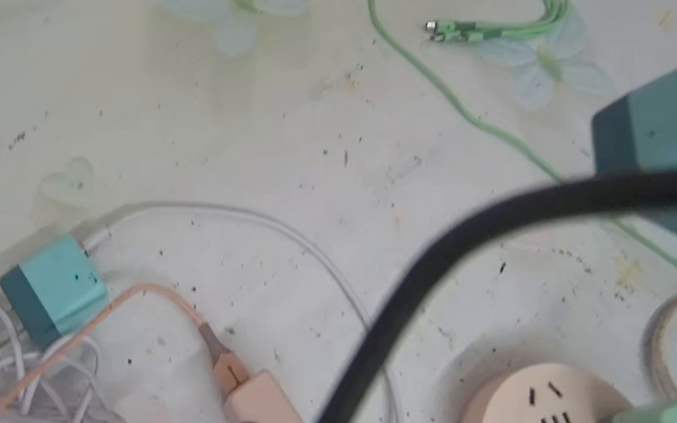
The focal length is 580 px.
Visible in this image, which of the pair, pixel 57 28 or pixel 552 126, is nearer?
pixel 57 28

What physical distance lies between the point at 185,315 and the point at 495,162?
0.234 m

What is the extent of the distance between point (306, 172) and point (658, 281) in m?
0.232

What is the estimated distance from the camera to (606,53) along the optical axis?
49.7 cm

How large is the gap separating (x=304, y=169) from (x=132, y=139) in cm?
11.7

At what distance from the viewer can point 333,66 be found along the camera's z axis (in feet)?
1.414

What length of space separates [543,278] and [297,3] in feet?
0.821

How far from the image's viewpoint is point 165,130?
1.240 feet

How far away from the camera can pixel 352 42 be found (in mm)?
444

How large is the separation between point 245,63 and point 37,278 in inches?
7.96

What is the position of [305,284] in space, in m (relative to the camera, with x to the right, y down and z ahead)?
(-0.023, 0.040, 0.363)

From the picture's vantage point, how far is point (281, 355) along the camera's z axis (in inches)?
13.55

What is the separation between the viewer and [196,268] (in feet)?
1.145

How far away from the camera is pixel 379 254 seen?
383mm

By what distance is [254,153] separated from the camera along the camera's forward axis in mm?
389

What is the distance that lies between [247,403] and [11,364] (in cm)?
13.2

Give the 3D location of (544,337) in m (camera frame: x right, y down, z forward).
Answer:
(0.118, 0.067, 0.390)

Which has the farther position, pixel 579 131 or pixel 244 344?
pixel 579 131

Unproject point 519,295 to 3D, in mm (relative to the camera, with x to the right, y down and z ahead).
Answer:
(107, 45, 397)

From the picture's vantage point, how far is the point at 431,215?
40.3 cm

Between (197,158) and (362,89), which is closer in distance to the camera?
(197,158)

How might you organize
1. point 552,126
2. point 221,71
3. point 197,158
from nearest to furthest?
point 197,158 < point 221,71 < point 552,126

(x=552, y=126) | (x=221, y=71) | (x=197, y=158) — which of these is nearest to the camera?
(x=197, y=158)
